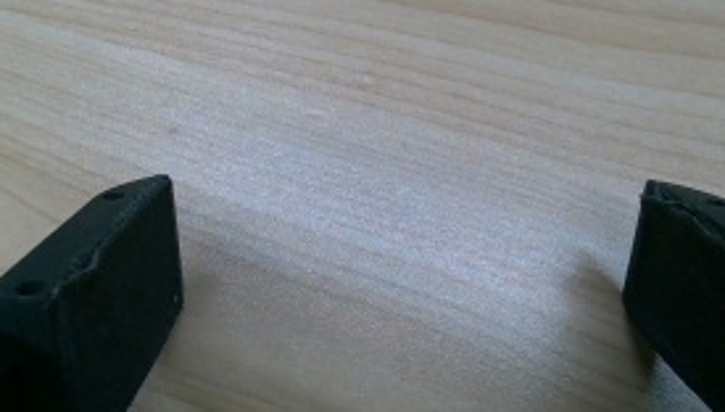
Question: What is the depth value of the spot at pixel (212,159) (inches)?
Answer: Around 4.5 inches.

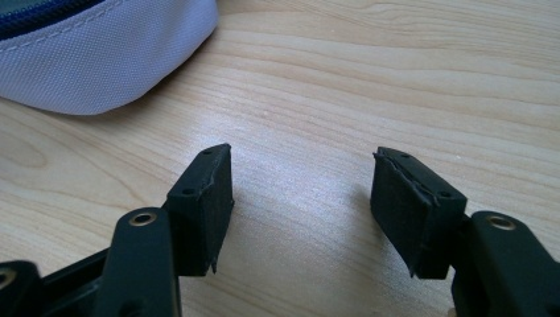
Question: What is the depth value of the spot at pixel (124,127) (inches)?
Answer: Around 4.9 inches.

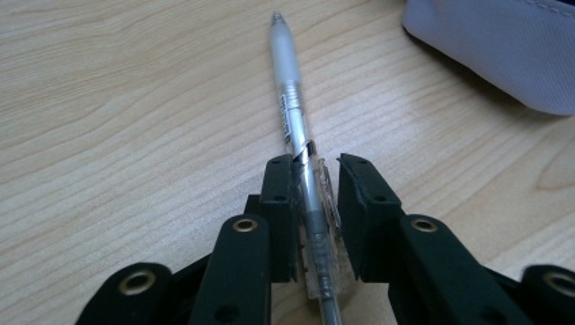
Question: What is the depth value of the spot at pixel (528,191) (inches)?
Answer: Around 4.4 inches.

